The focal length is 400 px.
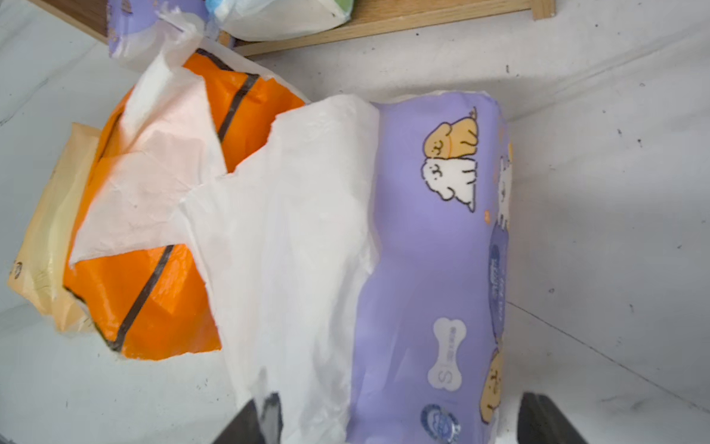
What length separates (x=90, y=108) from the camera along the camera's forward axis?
0.417 m

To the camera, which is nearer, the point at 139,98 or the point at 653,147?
the point at 653,147

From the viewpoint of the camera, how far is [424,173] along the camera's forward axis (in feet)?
0.525

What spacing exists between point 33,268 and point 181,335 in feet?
0.469

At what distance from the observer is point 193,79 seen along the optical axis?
0.700 feet

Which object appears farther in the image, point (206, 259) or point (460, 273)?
point (206, 259)

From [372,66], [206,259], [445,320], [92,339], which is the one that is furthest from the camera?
[92,339]

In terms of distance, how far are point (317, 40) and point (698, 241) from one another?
244mm

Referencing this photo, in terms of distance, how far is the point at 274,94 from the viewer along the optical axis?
8.68 inches

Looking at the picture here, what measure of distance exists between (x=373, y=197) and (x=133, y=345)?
0.475 ft

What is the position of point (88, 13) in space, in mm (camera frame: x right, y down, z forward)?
(-195, -145, 313)

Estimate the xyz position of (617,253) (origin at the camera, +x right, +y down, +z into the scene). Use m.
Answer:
(0.117, 0.013, 0.166)

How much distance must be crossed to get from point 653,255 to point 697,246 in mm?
17

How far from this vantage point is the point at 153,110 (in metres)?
0.221

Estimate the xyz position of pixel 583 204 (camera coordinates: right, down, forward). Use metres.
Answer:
(0.108, -0.008, 0.177)

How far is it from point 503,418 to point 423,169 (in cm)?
11.2

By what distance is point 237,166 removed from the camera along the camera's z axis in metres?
0.190

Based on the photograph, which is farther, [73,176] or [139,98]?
[73,176]

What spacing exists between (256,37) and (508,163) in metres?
0.196

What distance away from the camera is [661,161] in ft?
0.534

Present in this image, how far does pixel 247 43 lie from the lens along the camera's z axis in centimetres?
30.1

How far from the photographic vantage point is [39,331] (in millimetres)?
378

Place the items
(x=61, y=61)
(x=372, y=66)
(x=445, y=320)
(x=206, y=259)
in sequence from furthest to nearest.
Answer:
1. (x=61, y=61)
2. (x=372, y=66)
3. (x=206, y=259)
4. (x=445, y=320)
